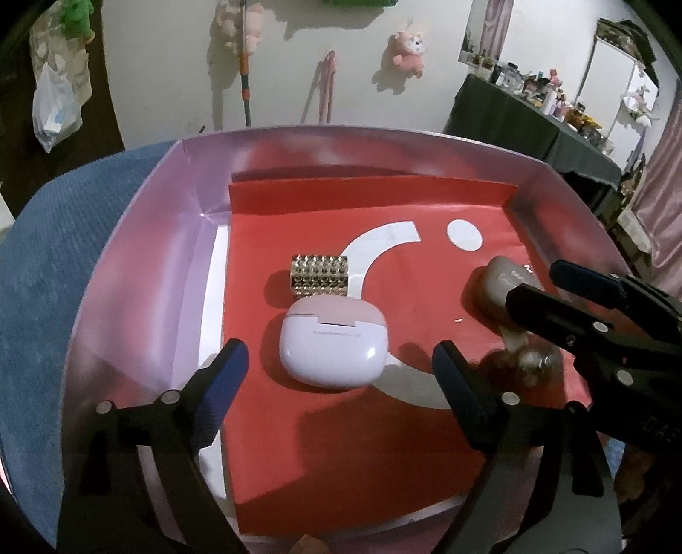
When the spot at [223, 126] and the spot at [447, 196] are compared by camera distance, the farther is the spot at [223, 126].
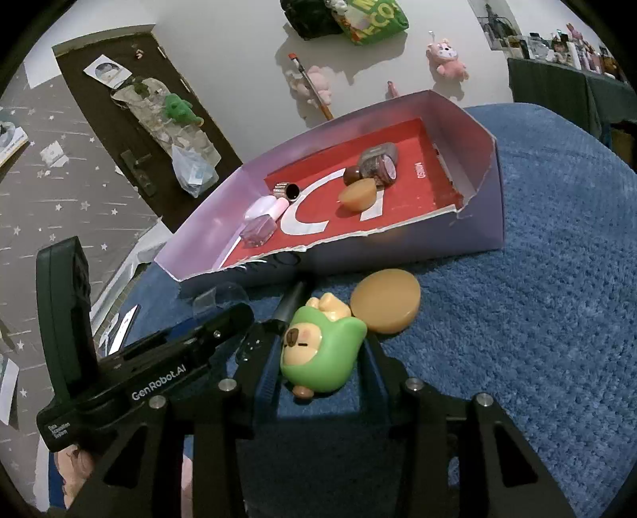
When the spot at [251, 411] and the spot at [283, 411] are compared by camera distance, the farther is the spot at [283, 411].
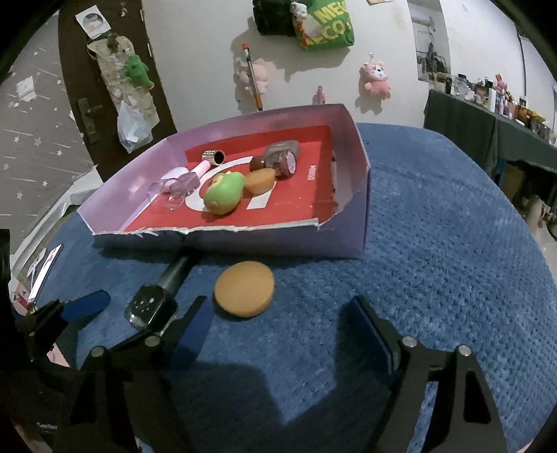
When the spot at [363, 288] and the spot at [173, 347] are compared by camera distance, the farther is the spot at [363, 288].
